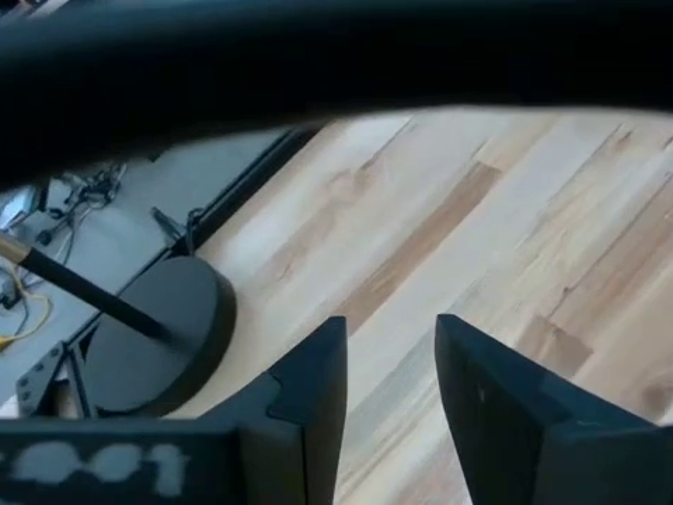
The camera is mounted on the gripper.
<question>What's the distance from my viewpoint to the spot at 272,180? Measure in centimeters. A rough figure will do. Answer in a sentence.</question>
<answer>Seen from the camera, the spot at 272,180 lies at a depth of 50 cm.</answer>
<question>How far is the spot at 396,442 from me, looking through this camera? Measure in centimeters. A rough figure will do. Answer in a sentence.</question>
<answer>From the viewpoint of this photo, the spot at 396,442 is 28 cm away.</answer>
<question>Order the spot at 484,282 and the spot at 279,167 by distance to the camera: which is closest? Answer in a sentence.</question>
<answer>In the depth comparison of the spot at 484,282 and the spot at 279,167, the closer one is the spot at 484,282.</answer>
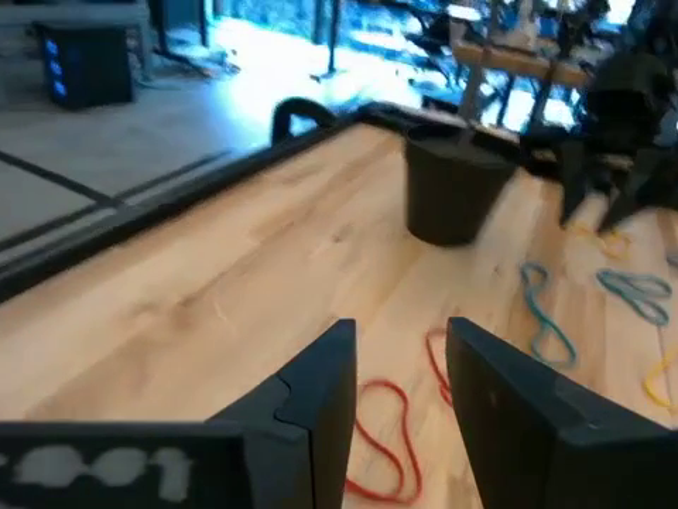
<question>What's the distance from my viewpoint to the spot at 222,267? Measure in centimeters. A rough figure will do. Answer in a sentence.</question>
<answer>Seen from the camera, the spot at 222,267 lies at a depth of 40 cm.</answer>
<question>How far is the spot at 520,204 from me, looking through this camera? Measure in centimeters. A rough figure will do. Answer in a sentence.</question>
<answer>From the viewpoint of this photo, the spot at 520,204 is 58 cm away.</answer>
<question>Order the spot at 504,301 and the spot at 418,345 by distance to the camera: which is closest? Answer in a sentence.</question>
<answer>In the depth comparison of the spot at 504,301 and the spot at 418,345, the closer one is the spot at 418,345.</answer>
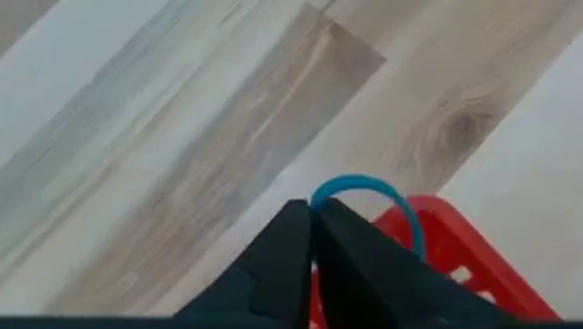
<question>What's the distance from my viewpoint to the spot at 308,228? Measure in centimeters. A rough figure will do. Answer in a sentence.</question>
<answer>Seen from the camera, the spot at 308,228 lies at a depth of 9 cm.</answer>
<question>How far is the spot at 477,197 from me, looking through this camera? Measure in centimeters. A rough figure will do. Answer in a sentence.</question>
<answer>From the viewpoint of this photo, the spot at 477,197 is 17 cm away.</answer>
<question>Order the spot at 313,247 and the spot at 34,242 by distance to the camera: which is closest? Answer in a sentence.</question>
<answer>In the depth comparison of the spot at 313,247 and the spot at 34,242, the closer one is the spot at 313,247.</answer>
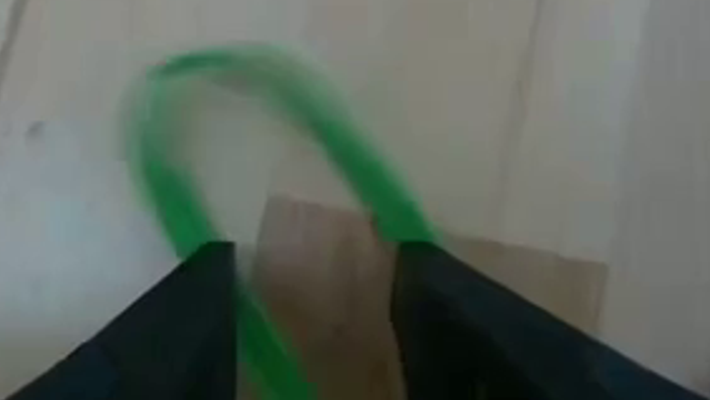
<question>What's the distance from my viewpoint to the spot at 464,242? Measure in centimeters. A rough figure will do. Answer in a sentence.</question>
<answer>Seen from the camera, the spot at 464,242 lies at a depth of 11 cm.</answer>
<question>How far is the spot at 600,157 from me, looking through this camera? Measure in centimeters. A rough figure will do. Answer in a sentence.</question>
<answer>From the viewpoint of this photo, the spot at 600,157 is 11 cm away.</answer>
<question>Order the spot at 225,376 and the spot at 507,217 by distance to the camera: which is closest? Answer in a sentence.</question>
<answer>In the depth comparison of the spot at 225,376 and the spot at 507,217, the closer one is the spot at 225,376.</answer>
